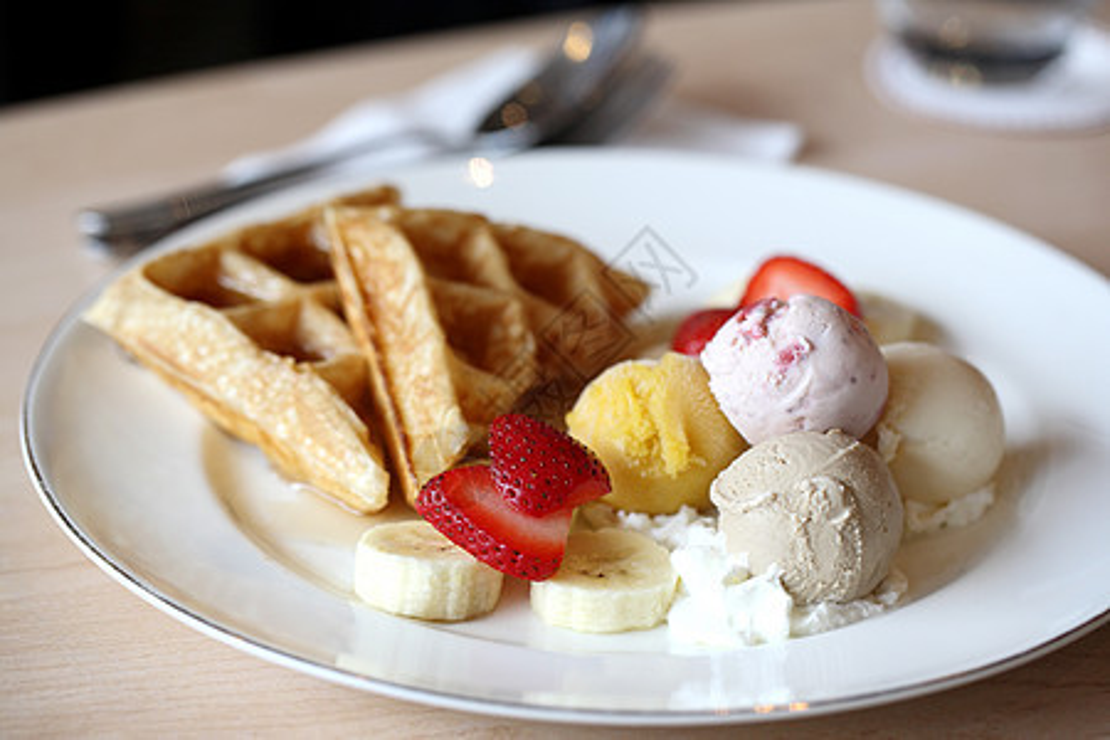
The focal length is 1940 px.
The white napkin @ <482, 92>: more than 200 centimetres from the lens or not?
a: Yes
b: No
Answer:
b
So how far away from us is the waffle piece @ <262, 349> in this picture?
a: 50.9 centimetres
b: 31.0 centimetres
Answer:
a
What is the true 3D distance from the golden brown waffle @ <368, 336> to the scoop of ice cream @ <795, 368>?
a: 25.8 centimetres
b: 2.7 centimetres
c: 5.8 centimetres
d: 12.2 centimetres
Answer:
d
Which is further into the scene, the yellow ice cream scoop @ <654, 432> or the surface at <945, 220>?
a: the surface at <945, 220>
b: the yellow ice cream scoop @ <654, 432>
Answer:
a
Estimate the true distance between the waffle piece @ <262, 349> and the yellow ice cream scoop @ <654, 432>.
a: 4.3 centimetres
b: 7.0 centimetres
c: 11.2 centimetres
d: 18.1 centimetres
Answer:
c
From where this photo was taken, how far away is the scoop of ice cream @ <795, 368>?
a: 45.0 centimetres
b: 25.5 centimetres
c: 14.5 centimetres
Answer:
a
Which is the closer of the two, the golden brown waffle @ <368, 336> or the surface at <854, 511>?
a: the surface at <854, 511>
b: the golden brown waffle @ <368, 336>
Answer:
a
